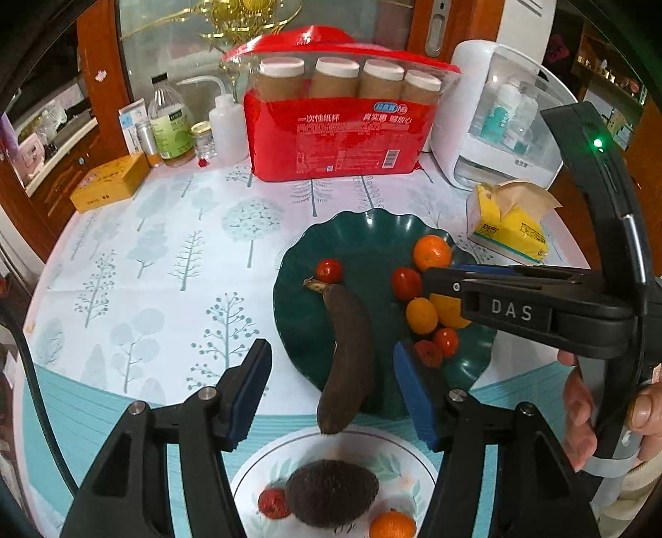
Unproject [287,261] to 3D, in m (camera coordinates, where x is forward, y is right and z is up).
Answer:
(0.261, -0.043, 0.020)

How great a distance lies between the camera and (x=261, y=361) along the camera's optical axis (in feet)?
0.34

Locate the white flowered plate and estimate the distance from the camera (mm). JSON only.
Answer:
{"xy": [257, 468], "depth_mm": 172}

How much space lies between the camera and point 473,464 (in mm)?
47

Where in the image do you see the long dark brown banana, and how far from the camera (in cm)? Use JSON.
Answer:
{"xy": [350, 356], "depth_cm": 19.0}

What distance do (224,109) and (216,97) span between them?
32 mm

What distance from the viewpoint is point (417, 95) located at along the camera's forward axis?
0.28 metres

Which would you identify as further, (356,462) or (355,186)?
(355,186)

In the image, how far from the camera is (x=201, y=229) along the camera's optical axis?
31.3 centimetres

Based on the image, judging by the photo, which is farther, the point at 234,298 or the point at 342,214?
the point at 342,214

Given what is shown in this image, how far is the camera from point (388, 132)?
32.0 centimetres

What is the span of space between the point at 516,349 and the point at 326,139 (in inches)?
14.69

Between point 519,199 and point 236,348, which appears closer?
point 236,348

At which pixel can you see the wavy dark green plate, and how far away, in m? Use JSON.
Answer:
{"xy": [360, 232], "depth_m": 0.305}

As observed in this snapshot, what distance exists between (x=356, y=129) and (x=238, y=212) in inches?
7.94

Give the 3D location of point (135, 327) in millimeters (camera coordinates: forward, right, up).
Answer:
(230, -225, -54)

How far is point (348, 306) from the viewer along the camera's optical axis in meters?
0.23

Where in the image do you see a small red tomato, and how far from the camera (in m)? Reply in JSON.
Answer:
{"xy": [330, 270], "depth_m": 0.257}

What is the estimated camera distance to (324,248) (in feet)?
0.94

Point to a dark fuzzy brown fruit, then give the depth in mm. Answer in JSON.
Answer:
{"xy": [331, 493], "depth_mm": 126}

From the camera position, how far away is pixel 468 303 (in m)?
0.10

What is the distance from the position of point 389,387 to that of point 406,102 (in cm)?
35.0
